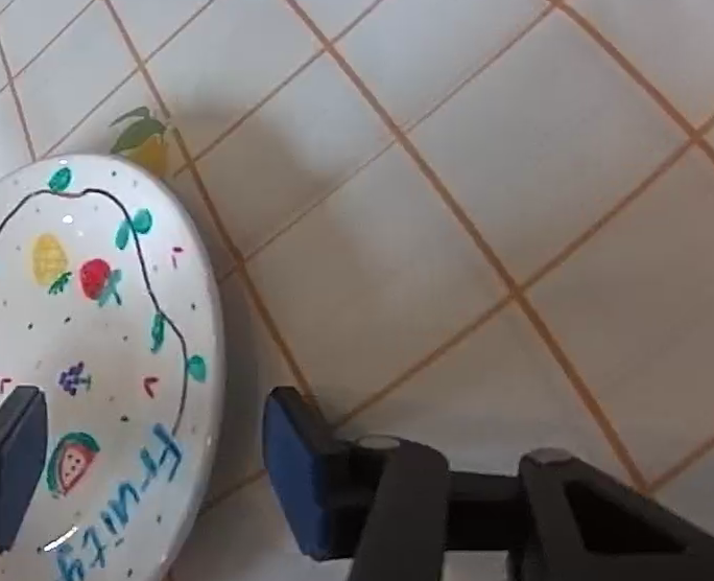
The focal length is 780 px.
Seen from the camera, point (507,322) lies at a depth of 155 millimeters.
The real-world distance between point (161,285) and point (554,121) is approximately 99 millimeters.
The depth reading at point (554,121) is 162 millimeters.
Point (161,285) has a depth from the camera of 186 millimeters.
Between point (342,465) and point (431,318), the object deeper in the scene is point (431,318).
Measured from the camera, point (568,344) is 148 millimeters away.
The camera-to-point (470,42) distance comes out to 178 millimeters.
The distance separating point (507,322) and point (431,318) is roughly 17 millimeters.
